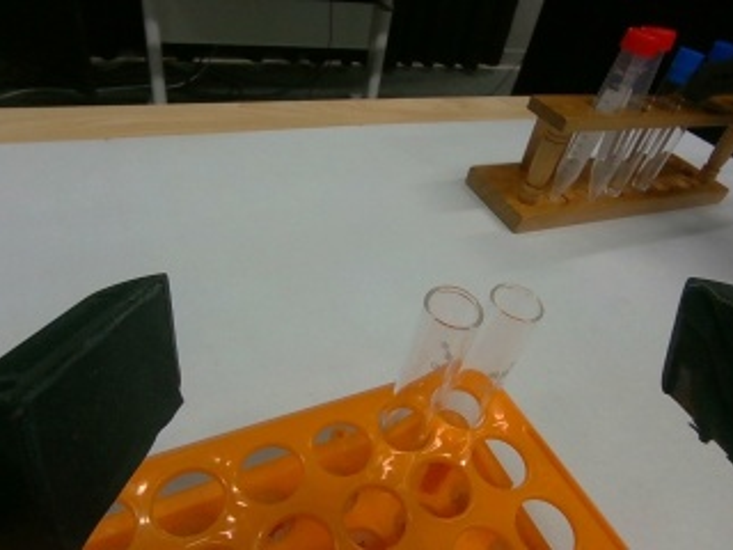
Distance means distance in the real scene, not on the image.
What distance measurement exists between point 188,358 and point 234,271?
0.06 metres

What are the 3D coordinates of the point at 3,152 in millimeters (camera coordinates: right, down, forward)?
(-234, -79, 321)

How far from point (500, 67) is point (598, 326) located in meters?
2.77

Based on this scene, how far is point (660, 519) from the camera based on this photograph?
20.3 centimetres

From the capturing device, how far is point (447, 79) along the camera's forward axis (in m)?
2.45

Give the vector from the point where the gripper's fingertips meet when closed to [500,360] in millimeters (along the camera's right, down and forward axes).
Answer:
(27, 17, 30)

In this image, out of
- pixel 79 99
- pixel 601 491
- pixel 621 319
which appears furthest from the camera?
pixel 79 99

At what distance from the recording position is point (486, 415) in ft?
0.56

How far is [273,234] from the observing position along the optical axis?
303mm

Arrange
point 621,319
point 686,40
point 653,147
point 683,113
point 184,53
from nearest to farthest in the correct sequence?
point 621,319 → point 683,113 → point 653,147 → point 686,40 → point 184,53

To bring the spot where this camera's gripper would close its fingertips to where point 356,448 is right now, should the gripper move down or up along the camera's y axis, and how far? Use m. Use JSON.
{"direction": "down", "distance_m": 0.046}

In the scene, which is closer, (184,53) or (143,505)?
(143,505)

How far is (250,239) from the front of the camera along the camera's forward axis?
11.63 inches

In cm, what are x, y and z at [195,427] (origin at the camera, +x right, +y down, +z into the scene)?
(-6.9, 6.1, 20.1)

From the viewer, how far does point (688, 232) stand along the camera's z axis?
0.39 m

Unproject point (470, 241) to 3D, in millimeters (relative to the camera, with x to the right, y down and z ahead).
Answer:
(69, -22, 331)

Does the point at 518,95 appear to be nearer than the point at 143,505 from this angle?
No

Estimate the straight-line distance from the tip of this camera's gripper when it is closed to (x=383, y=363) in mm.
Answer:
134

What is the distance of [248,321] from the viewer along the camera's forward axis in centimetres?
24.8

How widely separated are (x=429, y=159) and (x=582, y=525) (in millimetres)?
315

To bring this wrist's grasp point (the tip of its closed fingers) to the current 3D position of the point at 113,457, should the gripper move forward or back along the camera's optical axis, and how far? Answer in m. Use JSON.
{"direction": "back", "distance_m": 0.043}

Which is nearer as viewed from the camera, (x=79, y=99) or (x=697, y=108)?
(x=697, y=108)

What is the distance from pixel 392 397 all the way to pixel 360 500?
0.04 meters

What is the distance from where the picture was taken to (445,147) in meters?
0.43

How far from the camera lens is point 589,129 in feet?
1.00

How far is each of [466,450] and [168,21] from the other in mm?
1702

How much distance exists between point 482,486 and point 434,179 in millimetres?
275
